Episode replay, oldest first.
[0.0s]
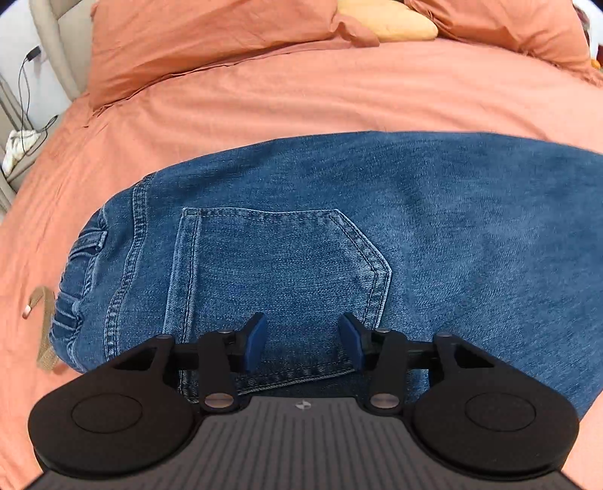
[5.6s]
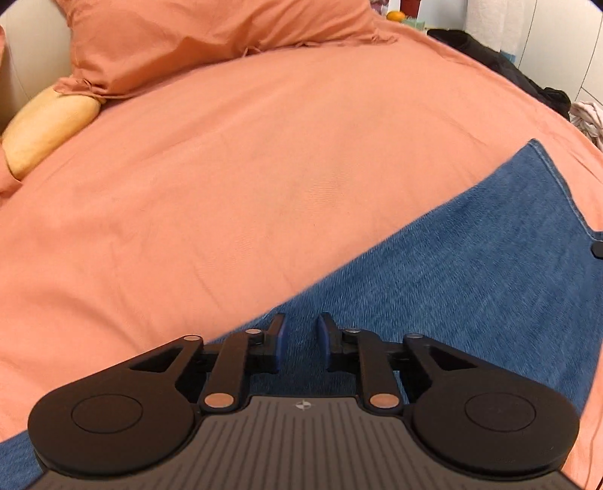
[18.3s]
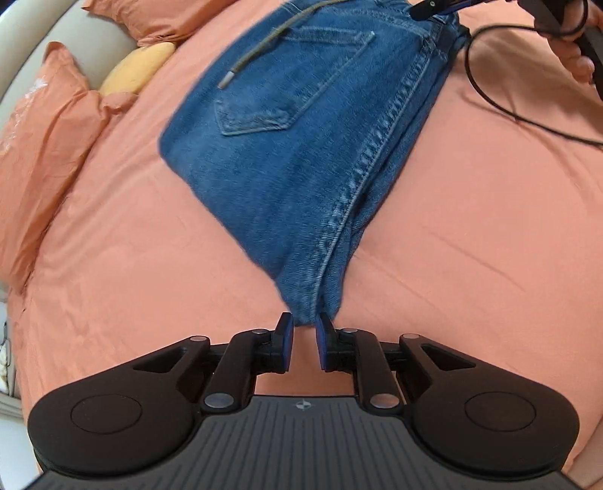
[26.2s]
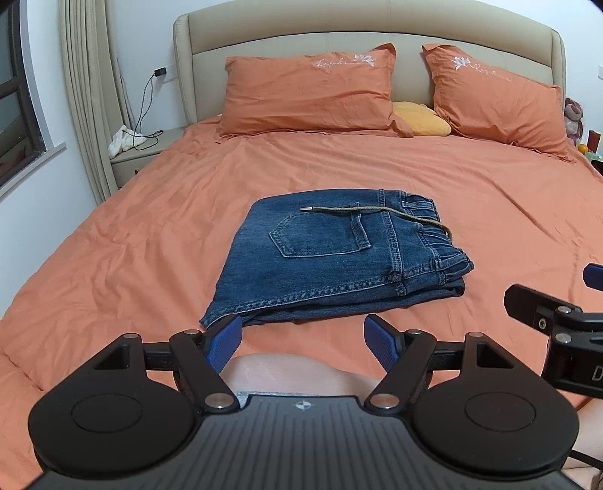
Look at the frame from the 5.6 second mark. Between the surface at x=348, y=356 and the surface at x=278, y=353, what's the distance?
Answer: around 2.5 cm
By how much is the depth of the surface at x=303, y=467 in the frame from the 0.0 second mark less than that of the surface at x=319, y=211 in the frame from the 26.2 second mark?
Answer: 35.6 cm
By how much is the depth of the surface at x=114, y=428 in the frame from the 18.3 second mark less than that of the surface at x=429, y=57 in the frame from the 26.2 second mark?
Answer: 83.1 cm
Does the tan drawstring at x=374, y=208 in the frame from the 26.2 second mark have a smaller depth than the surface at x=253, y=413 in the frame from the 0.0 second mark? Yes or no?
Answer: no
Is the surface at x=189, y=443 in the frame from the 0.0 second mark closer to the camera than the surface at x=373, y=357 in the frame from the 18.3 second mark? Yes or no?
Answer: yes
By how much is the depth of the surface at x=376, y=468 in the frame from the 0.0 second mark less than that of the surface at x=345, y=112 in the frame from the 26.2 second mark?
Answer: 83.2 cm
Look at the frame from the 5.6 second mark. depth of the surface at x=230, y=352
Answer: around 8.5 cm
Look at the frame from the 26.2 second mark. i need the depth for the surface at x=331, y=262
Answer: around 30.7 cm
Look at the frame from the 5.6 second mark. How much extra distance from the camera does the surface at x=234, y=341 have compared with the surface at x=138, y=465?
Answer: around 5.7 cm
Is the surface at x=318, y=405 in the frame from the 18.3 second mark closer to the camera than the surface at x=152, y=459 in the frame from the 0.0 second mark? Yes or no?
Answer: no
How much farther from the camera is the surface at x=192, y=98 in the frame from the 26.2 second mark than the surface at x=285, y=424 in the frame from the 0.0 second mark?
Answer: 107.7 cm
